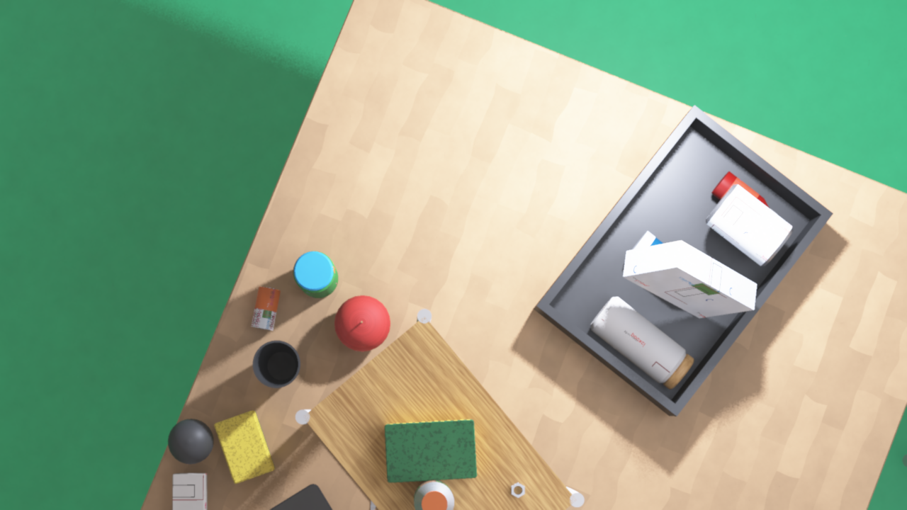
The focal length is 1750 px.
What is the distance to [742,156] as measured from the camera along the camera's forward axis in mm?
2610

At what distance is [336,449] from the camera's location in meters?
2.150

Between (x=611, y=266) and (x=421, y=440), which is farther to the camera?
(x=611, y=266)

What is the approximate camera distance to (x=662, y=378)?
258.2cm

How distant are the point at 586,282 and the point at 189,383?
1131mm

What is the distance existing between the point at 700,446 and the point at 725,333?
0.573ft

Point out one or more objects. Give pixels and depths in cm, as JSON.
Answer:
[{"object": "sponge", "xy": [430, 450], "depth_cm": 211.6}, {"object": "box", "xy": [689, 280], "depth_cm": 245.2}]

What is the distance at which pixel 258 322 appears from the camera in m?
2.596

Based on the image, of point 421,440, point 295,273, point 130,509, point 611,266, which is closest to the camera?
point 421,440

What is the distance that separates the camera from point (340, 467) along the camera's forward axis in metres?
2.613

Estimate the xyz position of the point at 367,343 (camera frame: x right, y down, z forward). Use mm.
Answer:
(-126, 130, 2566)

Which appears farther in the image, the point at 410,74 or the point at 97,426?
the point at 97,426

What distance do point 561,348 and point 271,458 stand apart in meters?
0.463

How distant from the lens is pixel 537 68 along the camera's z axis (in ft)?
8.772

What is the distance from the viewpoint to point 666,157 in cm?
266.4

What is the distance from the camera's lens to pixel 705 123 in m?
2.597

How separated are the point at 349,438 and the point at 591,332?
600 millimetres

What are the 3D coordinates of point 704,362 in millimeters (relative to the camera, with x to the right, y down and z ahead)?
(371, 159, 2593)
